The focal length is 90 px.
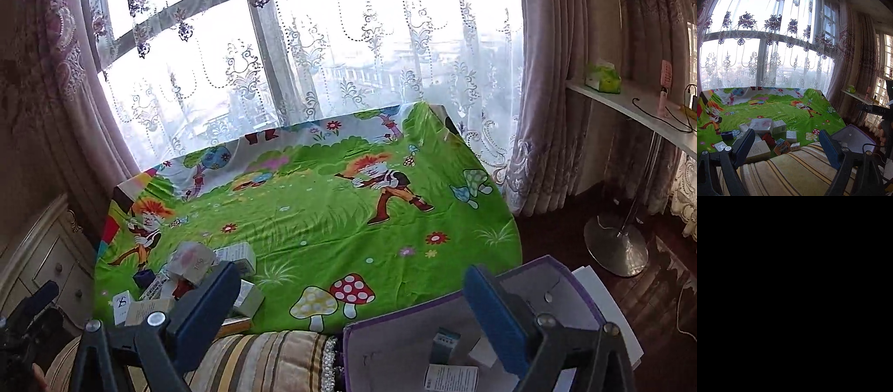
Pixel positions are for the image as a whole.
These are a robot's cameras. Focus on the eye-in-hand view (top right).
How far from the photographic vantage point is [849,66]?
1.130m

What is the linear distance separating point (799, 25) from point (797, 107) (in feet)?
2.782

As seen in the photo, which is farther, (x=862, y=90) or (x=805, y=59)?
(x=862, y=90)

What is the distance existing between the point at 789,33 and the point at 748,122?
33.89 inches

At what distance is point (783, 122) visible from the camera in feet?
1.315

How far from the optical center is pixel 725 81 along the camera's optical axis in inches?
24.93

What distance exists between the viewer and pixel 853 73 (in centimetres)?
132.6

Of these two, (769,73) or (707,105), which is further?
(769,73)

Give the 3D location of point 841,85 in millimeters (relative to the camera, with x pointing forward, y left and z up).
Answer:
(1179, -652, 189)

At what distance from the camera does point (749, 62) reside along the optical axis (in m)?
0.706

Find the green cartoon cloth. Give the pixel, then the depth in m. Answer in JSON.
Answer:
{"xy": [788, 111], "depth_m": 0.578}

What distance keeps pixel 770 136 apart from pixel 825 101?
51.1 centimetres

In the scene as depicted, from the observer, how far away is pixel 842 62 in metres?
1.038

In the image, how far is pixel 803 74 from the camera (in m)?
1.022

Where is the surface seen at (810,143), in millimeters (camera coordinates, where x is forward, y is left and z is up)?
(350, -65, -184)

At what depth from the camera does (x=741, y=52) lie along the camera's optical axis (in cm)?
62.2

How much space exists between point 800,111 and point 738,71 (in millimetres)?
621

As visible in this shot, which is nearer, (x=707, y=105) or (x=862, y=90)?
(x=707, y=105)
